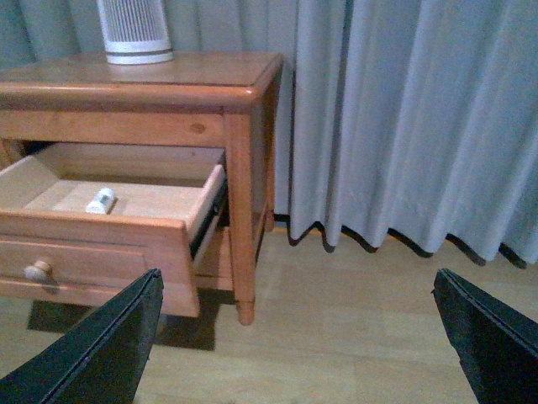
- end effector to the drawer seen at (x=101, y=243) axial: 22.8 centimeters.
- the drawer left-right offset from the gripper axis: Left: 19.9 centimeters.
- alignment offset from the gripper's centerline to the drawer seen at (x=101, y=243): Left: 19.9 centimeters; down: 15.6 centimeters.
